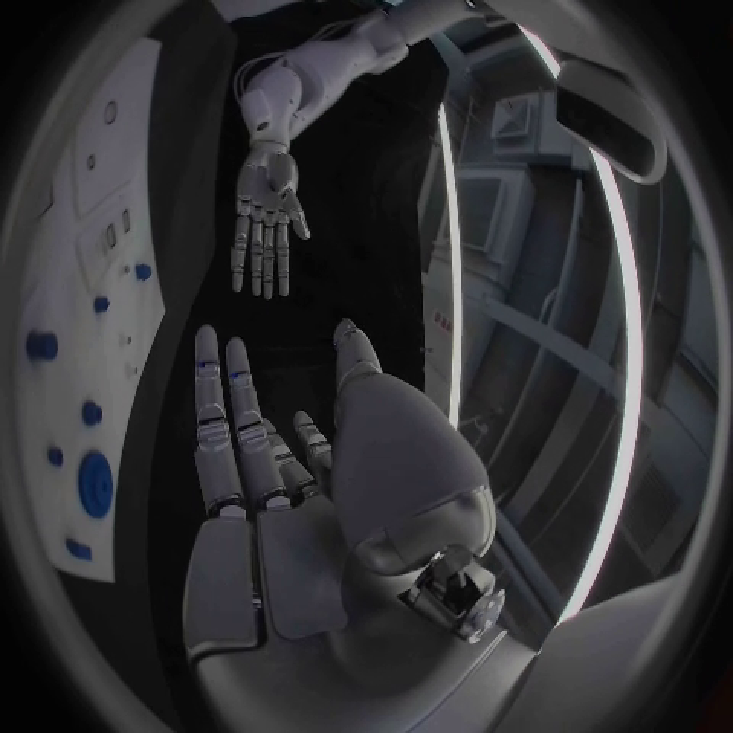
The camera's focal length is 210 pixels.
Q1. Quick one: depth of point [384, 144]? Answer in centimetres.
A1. 80.9 centimetres

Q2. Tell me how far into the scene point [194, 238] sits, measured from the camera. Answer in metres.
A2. 0.388 metres

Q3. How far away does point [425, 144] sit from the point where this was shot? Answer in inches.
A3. 35.8 inches

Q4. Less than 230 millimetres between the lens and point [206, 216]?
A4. no

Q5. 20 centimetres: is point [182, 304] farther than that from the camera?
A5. yes

